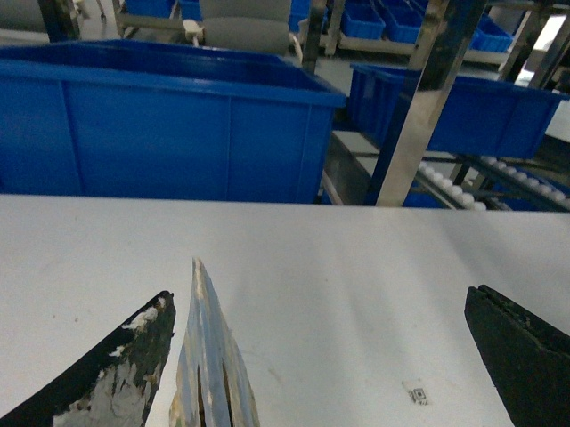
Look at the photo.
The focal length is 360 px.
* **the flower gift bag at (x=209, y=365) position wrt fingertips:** Left 4.1 centimeters, down 4.9 centimeters and forward 1.7 centimeters.
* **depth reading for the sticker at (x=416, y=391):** 28.2 centimeters.
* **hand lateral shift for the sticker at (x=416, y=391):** Right 8.9 centimeters.
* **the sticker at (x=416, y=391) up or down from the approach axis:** Down.
